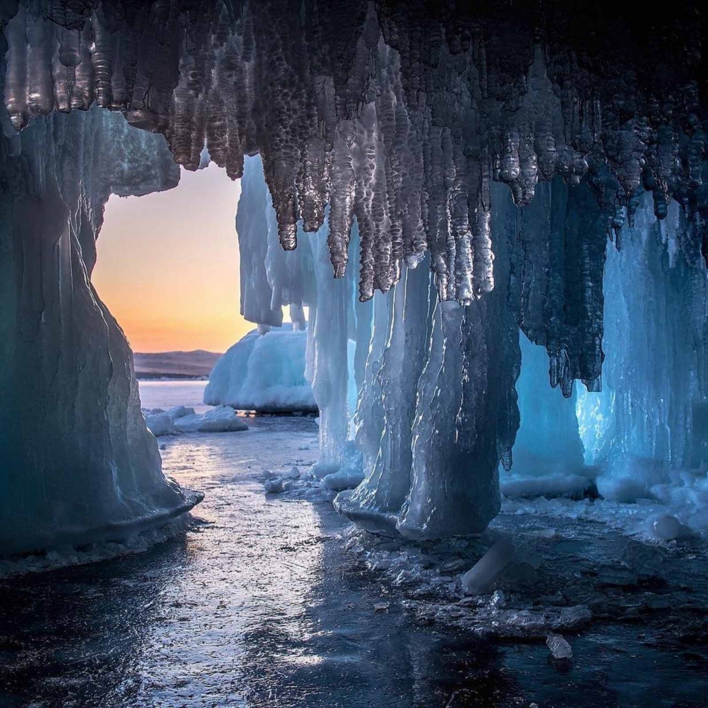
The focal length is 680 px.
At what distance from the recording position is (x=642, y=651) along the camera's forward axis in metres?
3.55

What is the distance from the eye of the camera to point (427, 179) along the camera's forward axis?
4.45 meters

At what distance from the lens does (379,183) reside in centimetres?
466

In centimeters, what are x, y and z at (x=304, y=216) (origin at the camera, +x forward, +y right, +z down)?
(444, -32, -89)

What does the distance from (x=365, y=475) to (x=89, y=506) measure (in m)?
2.80

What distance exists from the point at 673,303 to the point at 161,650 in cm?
804

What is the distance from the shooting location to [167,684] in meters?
3.11

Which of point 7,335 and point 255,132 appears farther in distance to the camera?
point 7,335

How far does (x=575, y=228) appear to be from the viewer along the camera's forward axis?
6.19 meters

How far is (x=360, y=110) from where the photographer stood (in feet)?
14.2

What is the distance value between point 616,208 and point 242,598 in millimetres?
4236

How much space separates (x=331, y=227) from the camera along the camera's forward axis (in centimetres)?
468

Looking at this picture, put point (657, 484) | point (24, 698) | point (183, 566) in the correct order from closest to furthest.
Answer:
point (24, 698), point (183, 566), point (657, 484)

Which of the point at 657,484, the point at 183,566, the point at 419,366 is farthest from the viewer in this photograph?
the point at 657,484

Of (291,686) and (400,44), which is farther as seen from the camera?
(400,44)

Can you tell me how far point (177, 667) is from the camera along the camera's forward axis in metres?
3.31

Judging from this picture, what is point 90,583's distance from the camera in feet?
15.8

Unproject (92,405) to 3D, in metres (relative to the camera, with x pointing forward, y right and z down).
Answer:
(6.05, -2.33, 0.46)

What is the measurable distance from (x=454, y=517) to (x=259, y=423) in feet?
56.7

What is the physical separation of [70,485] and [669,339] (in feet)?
24.7

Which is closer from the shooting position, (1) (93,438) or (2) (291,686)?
(2) (291,686)

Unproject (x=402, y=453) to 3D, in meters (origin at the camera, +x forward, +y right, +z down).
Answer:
(6.49, 0.46, 0.95)

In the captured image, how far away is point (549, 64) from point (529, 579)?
3336mm
